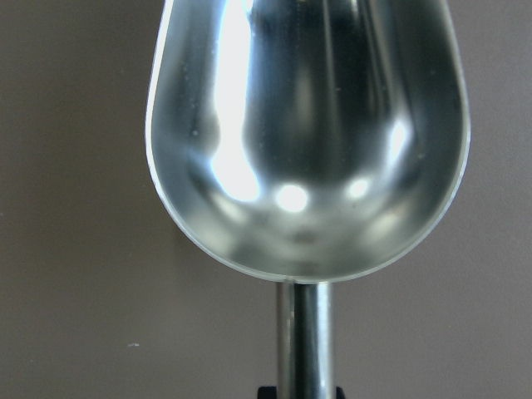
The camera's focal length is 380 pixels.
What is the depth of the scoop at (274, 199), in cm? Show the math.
Physical size ≈ 11.0 cm
Opposite edges: (161, 199), (451, 199)
Size in the image = 451 − 161 = 290 px
Depth = focal length × physical size / size in the image = 380 × 11.0 / 290 = 14.4 cm
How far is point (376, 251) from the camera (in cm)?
13.5
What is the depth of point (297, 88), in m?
0.138
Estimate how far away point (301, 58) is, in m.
0.138
